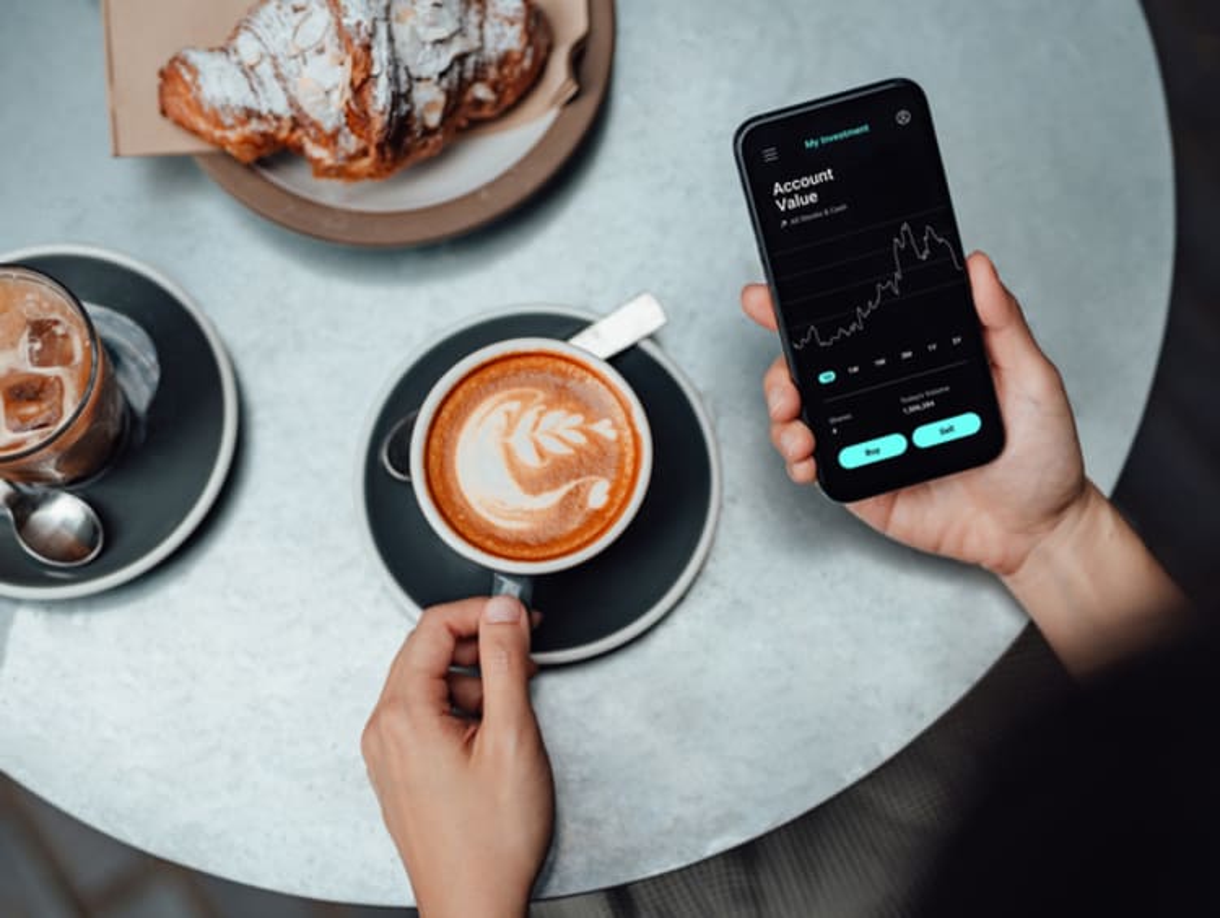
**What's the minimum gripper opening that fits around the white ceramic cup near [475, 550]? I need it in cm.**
Around 9.5 cm.

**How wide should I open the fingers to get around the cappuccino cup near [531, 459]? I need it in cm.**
Around 9.6 cm.

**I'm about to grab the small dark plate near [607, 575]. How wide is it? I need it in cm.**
Around 14.7 cm.

